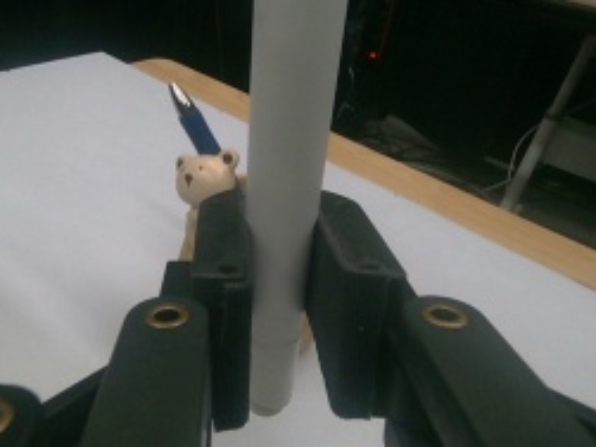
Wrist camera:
Work out which of the marker at column 295, row 93 and point column 146, row 1 is closer to the camera. Reply in plain English.
The marker at column 295, row 93 sits closer.
What's the z-distance of point column 212, row 181 from the camera? No need to be exact. Reply in plain English.
226 millimeters, roughly.
how far away is point column 96, row 158 from the marker at column 295, row 93
No need to be exact. Reply in plain English.
378 millimeters or so.
Distance of point column 587, row 336 relative to point column 212, row 181? No need to be exact. Reply in plain English.
Approximately 264 millimeters.
Point column 321, row 391 — depth? No need to be exact. Reply in plain English.
Around 270 millimeters.
Which is further off, point column 438, row 426 or point column 587, row 336? Reply in plain English.
The farther one is point column 587, row 336.
Is point column 96, row 158 more remote from the camera than point column 32, row 212? (Y/N)
Y
